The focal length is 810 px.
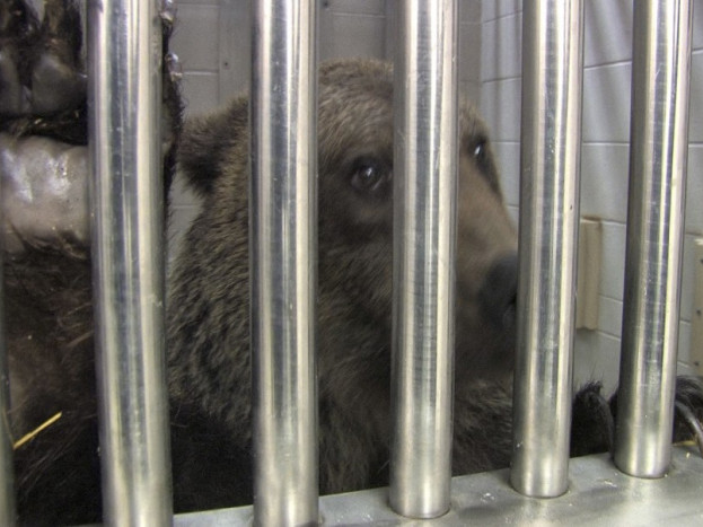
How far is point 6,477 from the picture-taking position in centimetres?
68

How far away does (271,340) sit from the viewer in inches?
28.4

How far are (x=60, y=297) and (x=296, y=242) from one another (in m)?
0.37

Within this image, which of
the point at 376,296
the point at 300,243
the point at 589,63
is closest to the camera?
the point at 300,243

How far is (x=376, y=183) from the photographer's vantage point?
1412 mm

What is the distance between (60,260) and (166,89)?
22cm

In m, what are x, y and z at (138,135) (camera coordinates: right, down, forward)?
(-0.17, -0.10, 0.66)

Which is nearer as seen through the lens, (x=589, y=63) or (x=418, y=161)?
(x=418, y=161)

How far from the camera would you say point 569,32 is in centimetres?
76

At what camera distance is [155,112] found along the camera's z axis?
2.22 ft

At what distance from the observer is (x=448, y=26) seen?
2.37ft

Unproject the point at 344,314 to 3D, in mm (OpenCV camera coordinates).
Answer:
(-12, 90, 1422)

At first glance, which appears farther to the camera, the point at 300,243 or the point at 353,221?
the point at 353,221

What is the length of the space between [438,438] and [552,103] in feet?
1.13

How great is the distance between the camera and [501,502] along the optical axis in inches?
32.2

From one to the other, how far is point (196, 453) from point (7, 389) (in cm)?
63

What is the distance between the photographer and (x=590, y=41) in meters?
2.29

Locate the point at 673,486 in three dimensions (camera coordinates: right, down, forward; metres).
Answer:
(0.34, 0.24, 0.85)

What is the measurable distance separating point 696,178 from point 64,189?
1537 millimetres

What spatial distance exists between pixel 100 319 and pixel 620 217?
1854 millimetres

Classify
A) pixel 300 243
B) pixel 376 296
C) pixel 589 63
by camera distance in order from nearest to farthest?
pixel 300 243
pixel 376 296
pixel 589 63

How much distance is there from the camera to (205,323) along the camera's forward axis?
1.49 meters
